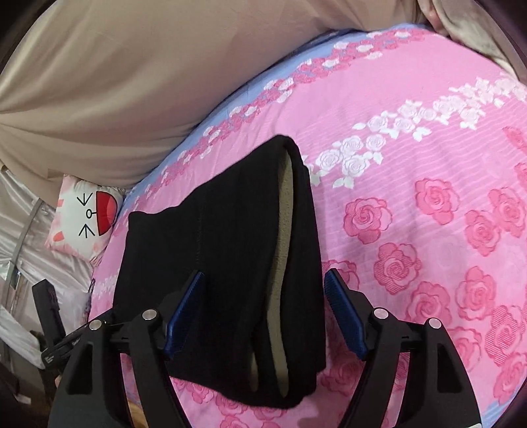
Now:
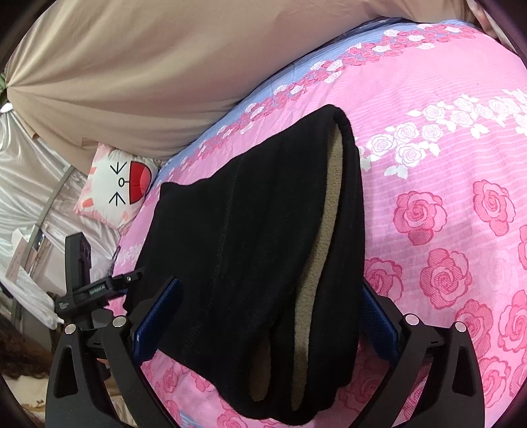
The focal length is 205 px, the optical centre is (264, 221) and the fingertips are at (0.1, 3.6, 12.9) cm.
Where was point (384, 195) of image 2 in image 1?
[334, 205]
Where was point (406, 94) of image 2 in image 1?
[352, 107]
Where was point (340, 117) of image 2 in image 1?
[289, 144]
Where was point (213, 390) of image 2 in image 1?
[210, 399]
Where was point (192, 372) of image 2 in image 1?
[189, 385]
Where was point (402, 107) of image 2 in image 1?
[348, 122]
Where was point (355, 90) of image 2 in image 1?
[305, 108]
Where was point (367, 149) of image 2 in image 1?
[316, 165]
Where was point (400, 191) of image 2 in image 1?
[348, 200]
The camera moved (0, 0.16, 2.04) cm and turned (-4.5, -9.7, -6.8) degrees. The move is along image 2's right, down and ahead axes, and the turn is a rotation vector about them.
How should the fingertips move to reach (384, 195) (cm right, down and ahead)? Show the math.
Same point in image 1: (334, 205)
Lens distortion: too large to triangulate
Depth by eye ≈ 12.0 cm
Right of the camera ≈ 8.1 cm
Down from the camera ≈ -1.8 cm
From the fingertips = (right, down, depth) − fingertips = (8.1, -1.8, 12.0) − (0.1, 3.6, 12.9) = (8.0, -5.4, -0.9) cm
Between the fingers? no
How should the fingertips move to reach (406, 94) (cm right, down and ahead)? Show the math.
Same point in image 1: (352, 107)
Lens distortion: too large to triangulate
Depth by eye ≈ 14.2 cm
Right of the camera ≈ 14.6 cm
Down from the camera ≈ -13.2 cm
From the fingertips = (right, down, depth) − fingertips = (14.6, -13.2, 14.2) − (0.1, 3.6, 12.9) = (14.5, -16.8, 1.3) cm
Between the fingers? no
